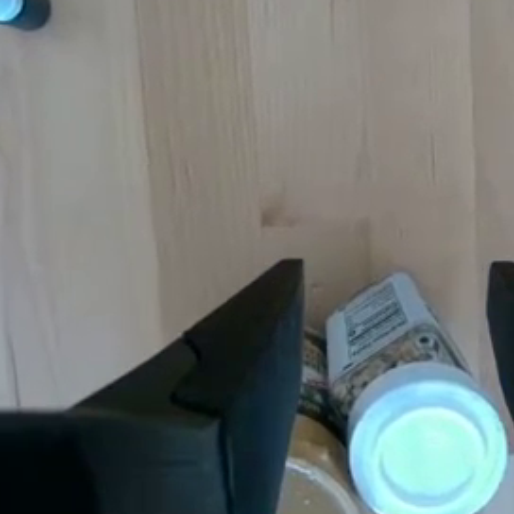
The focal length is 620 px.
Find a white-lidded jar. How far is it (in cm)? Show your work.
Pixel: (426, 424)
Edges: (348, 448), (465, 372)
Size in pixels = √((465 - 348)² + (448 - 372)²) = 140 px
Real size ≈ 3.9 cm
Distance from the camera = focal length × real size / size in pixels = 620 × 3.9 / 140 = 17.3 cm
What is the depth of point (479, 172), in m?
0.270
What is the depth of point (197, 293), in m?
0.272
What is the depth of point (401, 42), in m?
0.262
